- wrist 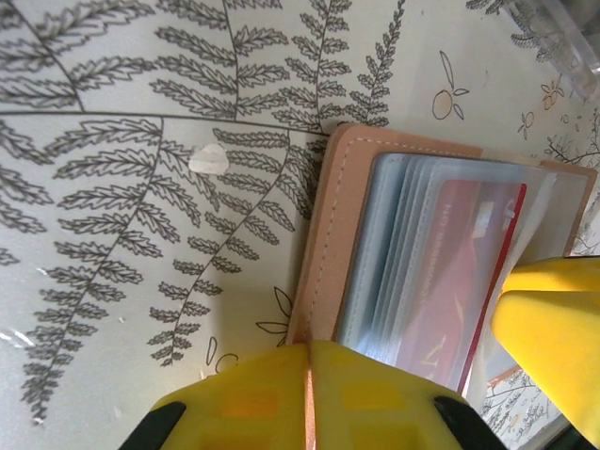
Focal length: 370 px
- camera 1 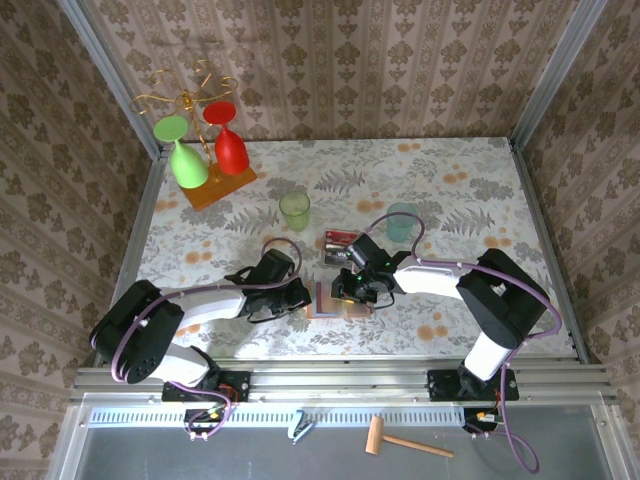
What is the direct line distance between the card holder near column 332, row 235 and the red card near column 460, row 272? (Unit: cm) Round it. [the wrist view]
5 cm

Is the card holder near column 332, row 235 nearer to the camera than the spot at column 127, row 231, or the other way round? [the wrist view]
the spot at column 127, row 231

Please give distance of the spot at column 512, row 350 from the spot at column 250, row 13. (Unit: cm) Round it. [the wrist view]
12 cm

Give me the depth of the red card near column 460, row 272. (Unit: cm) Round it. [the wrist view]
11 cm

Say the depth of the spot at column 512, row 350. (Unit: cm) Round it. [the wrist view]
11 cm

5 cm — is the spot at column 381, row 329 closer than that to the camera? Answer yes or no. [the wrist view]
no

